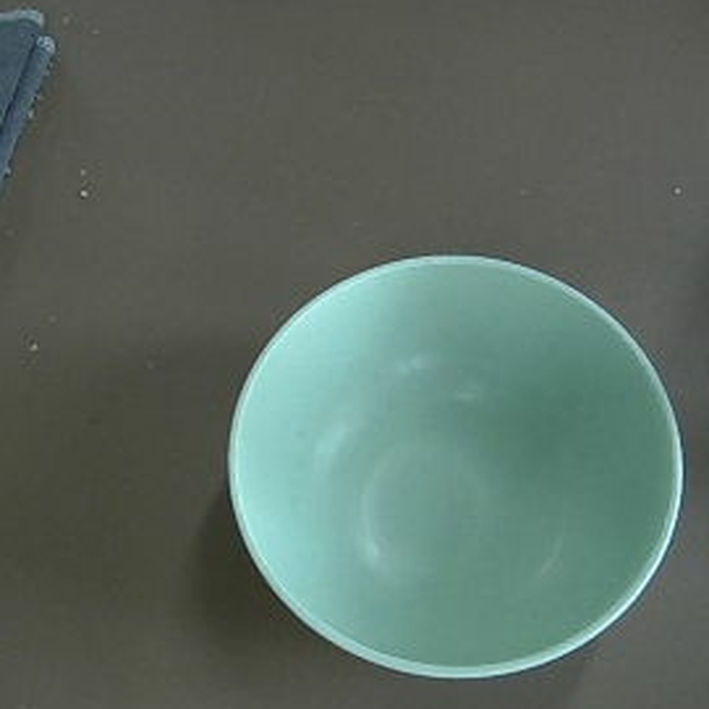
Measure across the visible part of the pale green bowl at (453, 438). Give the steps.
Actual size ≈ 13.4 cm
Edge pixels: (228, 466), (681, 466)
Size in the image = 681 − 228 = 453 px
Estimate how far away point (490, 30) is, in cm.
48.8
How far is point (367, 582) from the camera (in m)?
0.396
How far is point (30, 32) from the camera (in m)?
0.501
